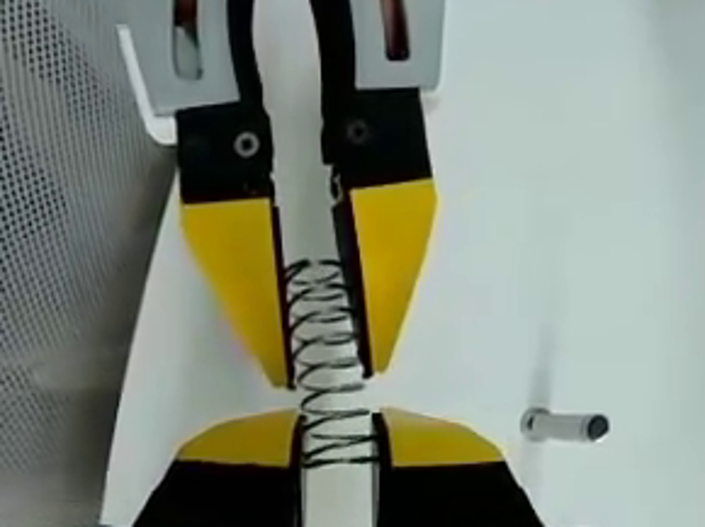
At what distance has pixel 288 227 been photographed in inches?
9.84

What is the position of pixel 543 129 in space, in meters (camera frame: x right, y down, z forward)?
(0.112, -0.074, 0.276)

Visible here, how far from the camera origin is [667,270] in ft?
0.856

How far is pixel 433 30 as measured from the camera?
0.371 feet

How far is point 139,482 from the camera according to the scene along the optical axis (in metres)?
0.212

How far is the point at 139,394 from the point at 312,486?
0.295 ft

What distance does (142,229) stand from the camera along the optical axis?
0.909 ft

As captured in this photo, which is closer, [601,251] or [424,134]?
[424,134]

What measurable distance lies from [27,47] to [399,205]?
0.589 ft

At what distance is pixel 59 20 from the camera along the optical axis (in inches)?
7.26

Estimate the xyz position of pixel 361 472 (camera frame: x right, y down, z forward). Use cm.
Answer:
(0.5, 9.6, 22.2)

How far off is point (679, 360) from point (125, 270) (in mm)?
321

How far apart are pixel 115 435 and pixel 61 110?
6.22 inches

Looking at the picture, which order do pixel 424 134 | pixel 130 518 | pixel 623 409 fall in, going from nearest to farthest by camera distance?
1. pixel 424 134
2. pixel 130 518
3. pixel 623 409

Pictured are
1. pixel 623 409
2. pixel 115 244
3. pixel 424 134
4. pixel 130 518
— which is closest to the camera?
pixel 424 134

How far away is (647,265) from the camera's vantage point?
260 millimetres

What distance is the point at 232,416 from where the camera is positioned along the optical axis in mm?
224

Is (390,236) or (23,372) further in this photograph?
(23,372)

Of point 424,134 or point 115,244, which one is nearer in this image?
point 424,134

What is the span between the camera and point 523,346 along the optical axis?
0.244 m

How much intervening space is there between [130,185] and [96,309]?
7.3 cm

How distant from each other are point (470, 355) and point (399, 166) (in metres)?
0.146

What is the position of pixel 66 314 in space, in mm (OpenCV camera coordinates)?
(-153, 32, 247)
